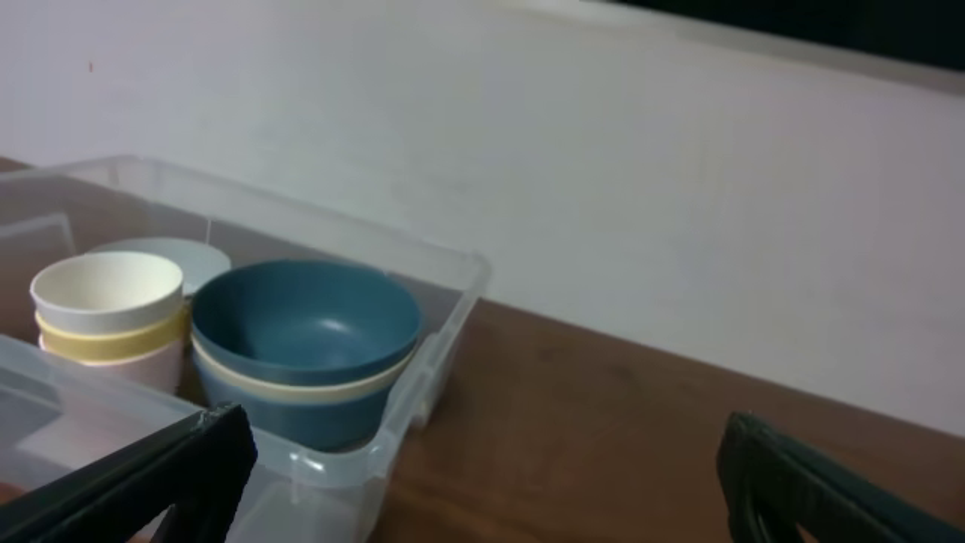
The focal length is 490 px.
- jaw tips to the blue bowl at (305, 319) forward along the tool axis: 12 inches.
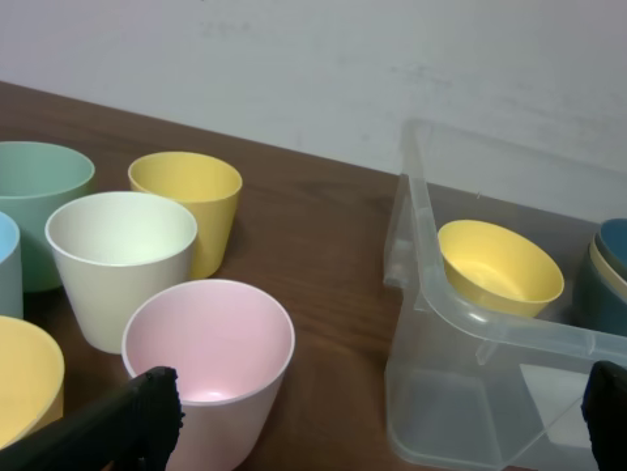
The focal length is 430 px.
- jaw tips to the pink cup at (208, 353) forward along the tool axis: 5 inches.
